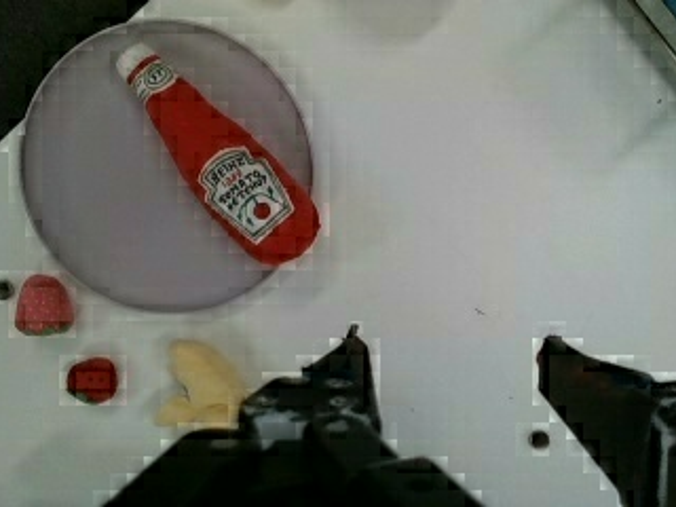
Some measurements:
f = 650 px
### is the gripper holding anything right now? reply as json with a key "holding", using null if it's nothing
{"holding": null}

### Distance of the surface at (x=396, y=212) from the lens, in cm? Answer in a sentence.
The distance from the camera to the surface at (x=396, y=212) is 57.2 centimetres.

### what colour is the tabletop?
white or very light grey

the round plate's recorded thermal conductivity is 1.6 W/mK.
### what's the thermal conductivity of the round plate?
1.6 W/mK

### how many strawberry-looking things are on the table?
there are two of them.

